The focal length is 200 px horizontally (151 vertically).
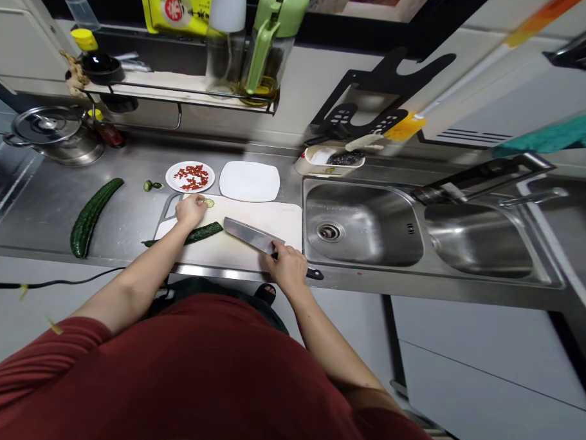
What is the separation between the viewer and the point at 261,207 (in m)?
0.591

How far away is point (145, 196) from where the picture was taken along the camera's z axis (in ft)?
1.607

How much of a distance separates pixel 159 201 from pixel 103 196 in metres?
0.150

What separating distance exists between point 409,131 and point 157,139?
0.711 meters

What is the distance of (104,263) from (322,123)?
0.715 meters

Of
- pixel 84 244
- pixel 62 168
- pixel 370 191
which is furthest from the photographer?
pixel 370 191

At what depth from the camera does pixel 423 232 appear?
0.807 meters

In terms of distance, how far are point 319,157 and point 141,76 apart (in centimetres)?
52.2

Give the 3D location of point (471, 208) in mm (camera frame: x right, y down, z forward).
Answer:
(585, -60, 975)

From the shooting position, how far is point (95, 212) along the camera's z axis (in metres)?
0.402

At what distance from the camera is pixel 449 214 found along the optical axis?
1.028m

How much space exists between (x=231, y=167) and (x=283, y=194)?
7.66 inches

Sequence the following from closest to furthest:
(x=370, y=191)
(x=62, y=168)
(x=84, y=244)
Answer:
(x=84, y=244) < (x=62, y=168) < (x=370, y=191)

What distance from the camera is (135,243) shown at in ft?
1.439

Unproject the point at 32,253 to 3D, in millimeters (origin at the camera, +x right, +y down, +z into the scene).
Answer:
(-627, 116, 330)

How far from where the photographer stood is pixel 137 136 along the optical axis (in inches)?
21.52

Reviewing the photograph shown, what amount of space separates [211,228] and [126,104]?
1.361 feet

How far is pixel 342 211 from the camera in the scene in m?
0.933

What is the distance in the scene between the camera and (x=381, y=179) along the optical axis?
0.835 m

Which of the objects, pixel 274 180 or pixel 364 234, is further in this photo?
pixel 364 234

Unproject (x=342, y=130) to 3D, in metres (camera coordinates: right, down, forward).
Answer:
(0.110, -0.284, 0.547)
